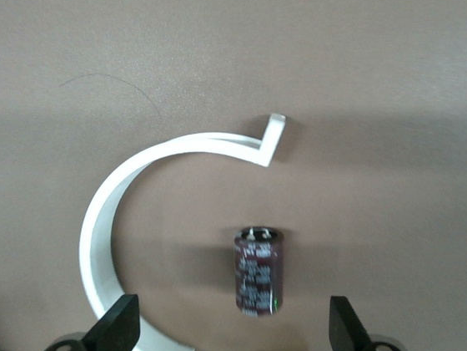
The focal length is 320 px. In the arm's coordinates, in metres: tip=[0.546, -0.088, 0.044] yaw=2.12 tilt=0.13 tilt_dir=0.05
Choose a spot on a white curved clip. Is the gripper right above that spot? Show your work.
White curved clip: pixel (107, 230)
Going straight down, the gripper lands at: (239, 288)
Error right in the image ≈ -0.088 m
Error up in the image ≈ 0.028 m
Image right, in the arm's axes = (cos(yaw), sin(yaw)) = (cos(2.12), sin(2.12)) = (-0.522, 0.853)
Image up, in the arm's axes = (-sin(yaw), cos(yaw)) = (-0.853, -0.522)
Move = error right * image right + error up * image up = -0.088 * (-0.522, 0.853) + 0.028 * (-0.853, -0.522) = (0.022, -0.090) m
Target = tip + move = (0.546, -0.088) + (0.022, -0.090) = (0.568, -0.178) m
Length of the move = sqrt(0.022^2 + (-0.090)^2) = 0.093 m
Lined up (within 0.02 m)? 0.093 >= 0.02, so no
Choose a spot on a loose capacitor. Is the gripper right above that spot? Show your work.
Loose capacitor: pixel (258, 272)
Going straight down, the gripper lands at: (239, 288)
Error right in the image ≈ 0.011 m
Error up in the image ≈ 0.012 m
Image right, in the arm's axes = (cos(yaw), sin(yaw)) = (cos(2.12), sin(2.12)) = (-0.522, 0.853)
Image up, in the arm's axes = (-sin(yaw), cos(yaw)) = (-0.853, -0.522)
Move = error right * image right + error up * image up = 0.011 * (-0.522, 0.853) + 0.012 * (-0.853, -0.522) = (-0.016, 0.003) m
Target = tip + move = (0.546, -0.088) + (-0.016, 0.003) = (0.530, -0.085) m
Length of the move = sqrt((-0.016)^2 + 0.003^2) = 0.016 m
Lined up (within 0.02 m)? 0.016 < 0.02, so yes
